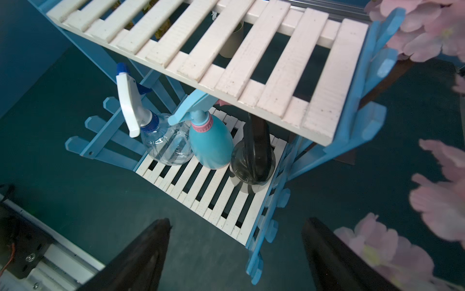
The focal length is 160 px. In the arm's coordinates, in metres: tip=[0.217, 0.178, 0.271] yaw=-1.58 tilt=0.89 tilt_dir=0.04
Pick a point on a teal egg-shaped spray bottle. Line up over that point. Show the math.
Teal egg-shaped spray bottle: pixel (210, 137)
Where the gripper would land: (240, 225)
Error right in the picture ~ -0.044 m
Error up in the picture ~ 0.124 m
Picture right, in the arm's axes = (cos(yaw), sin(yaw)) = (cos(-1.58), sin(-1.58)) = (-0.009, -1.000)
Picture up, in the arm's axes = (-sin(yaw), cos(yaw)) = (1.000, -0.009)
Move = error right * picture right + error up * picture up = -0.044 * (-0.009, -1.000) + 0.124 * (1.000, -0.009) = (0.124, 0.043) m
New position = tip + move = (0.217, 0.178) + (0.124, 0.043) = (0.341, 0.221) m
Length of the move = sqrt(0.124**2 + 0.043**2) = 0.131 m
Lined up already (within 0.02 m)? 0.131 >= 0.02, so no
